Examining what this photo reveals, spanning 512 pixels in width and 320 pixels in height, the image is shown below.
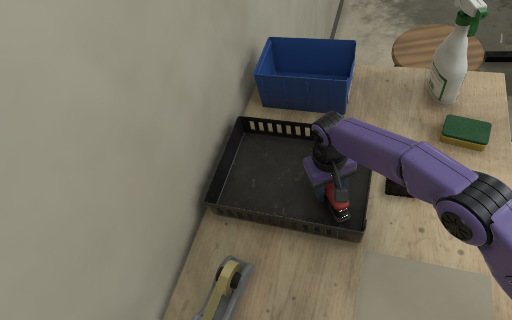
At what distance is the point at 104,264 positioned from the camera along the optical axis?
21.62 inches

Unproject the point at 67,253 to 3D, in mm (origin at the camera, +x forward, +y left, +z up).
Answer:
(476, 245, -122)

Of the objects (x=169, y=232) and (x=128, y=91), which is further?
(x=169, y=232)

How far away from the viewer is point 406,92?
96.4 cm

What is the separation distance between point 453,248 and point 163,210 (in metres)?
0.567

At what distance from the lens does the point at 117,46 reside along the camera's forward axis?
0.511 metres

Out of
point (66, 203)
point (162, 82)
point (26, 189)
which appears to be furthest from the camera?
point (162, 82)

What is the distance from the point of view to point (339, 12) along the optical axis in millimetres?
2604

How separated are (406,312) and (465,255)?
165 millimetres

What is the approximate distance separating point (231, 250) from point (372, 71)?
0.631 meters

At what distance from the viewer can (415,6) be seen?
2.570 meters

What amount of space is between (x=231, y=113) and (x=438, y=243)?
55.7 centimetres

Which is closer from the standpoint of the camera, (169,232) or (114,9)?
(114,9)

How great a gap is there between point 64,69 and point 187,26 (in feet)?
0.992

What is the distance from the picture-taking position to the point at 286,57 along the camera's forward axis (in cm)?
103.5

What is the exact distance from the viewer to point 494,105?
0.894 meters

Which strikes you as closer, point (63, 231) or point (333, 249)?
point (63, 231)

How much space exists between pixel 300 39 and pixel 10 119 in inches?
29.73

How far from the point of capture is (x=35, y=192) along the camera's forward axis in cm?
41.7

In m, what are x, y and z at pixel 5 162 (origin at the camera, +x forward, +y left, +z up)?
(0.378, 0.259, -0.003)

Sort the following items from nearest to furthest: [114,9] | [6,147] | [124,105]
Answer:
[6,147]
[114,9]
[124,105]

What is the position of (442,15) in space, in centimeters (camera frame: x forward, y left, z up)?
(246.8, -125.8, 97.4)

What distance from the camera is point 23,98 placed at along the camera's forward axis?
38.7 centimetres
